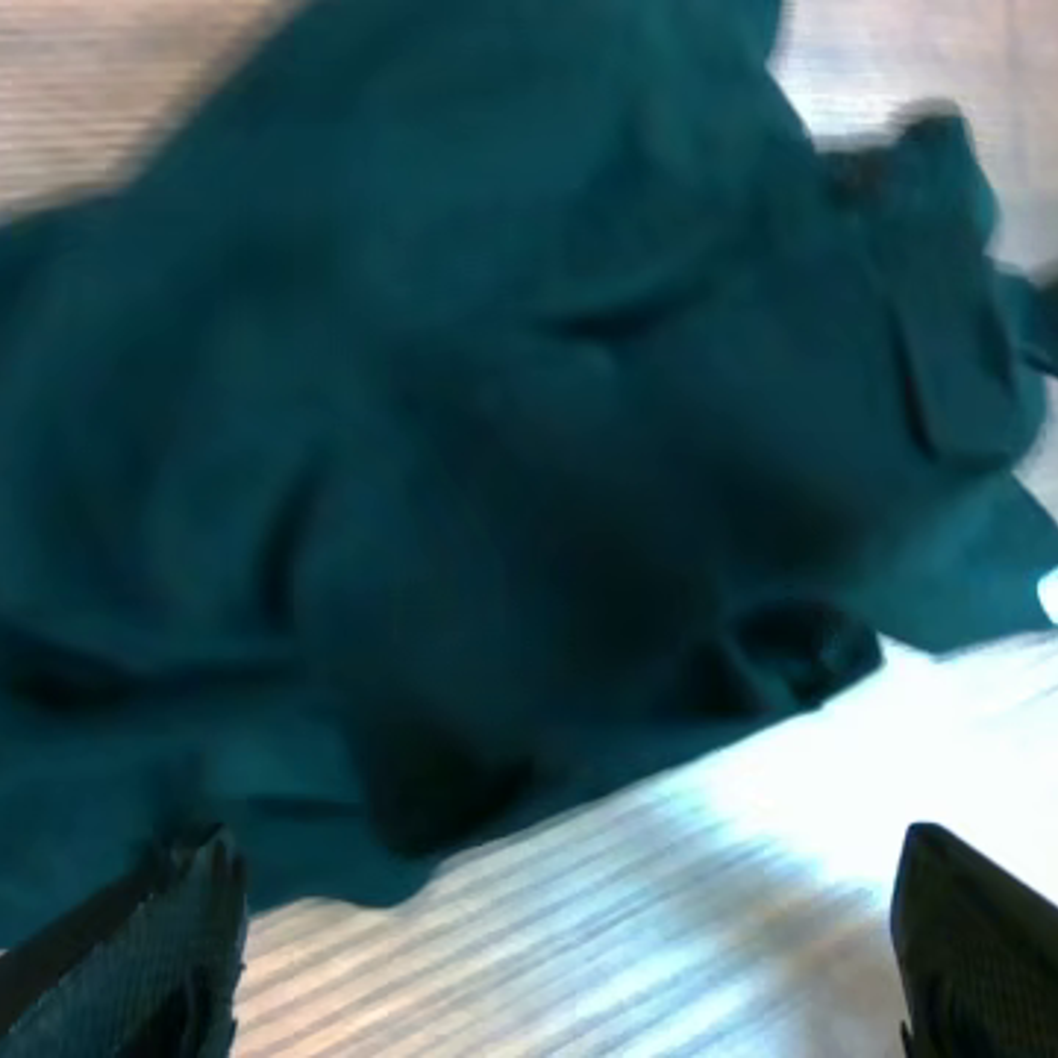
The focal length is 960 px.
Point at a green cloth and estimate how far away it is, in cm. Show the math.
Location: (312, 498)
Endpoints: (146, 166), (438, 859)
Apparent size = √((438 − 146)² + (859 − 166)²) = 752 px
True size ≈ 18.7 cm
Distance from the camera = focal length × true size ÷ apparent size = 960 × 18.7 ÷ 752 = 23.9 cm
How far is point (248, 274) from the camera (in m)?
0.223
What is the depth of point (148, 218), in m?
0.211
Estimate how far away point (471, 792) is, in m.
0.263
